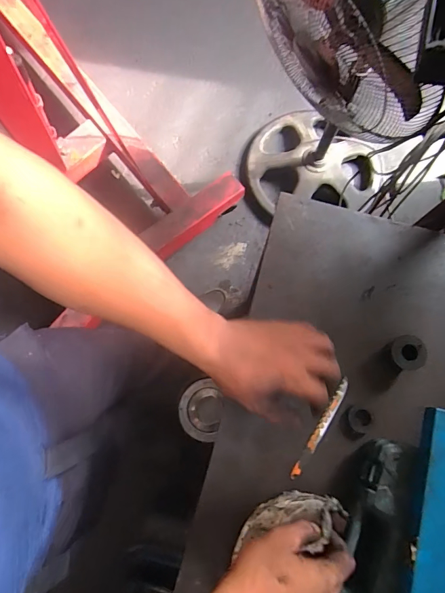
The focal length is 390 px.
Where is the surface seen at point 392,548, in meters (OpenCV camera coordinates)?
(0.198, 0.294, 0.459)

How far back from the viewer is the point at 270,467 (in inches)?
20.86

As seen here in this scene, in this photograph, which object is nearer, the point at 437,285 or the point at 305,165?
the point at 437,285

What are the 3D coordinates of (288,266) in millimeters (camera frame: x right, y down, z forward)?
(101, -46, 604)

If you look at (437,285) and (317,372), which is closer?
(317,372)

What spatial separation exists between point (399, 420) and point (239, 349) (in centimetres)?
27.7

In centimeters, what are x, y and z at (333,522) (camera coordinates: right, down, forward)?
(13.4, 27.3, 47.6)

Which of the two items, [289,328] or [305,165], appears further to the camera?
[305,165]

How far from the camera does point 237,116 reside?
5.242 ft

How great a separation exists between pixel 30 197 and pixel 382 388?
49.1 centimetres

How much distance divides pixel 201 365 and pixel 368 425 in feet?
0.876

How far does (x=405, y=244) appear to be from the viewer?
23.70 inches

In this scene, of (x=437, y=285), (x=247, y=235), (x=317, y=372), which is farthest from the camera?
(x=247, y=235)

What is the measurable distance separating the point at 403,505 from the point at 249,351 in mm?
272

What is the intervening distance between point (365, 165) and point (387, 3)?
2.380 ft

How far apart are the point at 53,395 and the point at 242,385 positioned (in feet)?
0.890

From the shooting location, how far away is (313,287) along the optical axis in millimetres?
600

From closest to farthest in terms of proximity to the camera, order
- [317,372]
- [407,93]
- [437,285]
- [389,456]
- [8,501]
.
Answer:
1. [8,501]
2. [317,372]
3. [389,456]
4. [437,285]
5. [407,93]

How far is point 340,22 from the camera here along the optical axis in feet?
2.553

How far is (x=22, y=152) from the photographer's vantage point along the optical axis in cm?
28.4

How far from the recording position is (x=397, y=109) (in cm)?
79.2

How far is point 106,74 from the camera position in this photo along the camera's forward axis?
5.165ft

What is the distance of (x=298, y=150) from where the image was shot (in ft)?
4.706
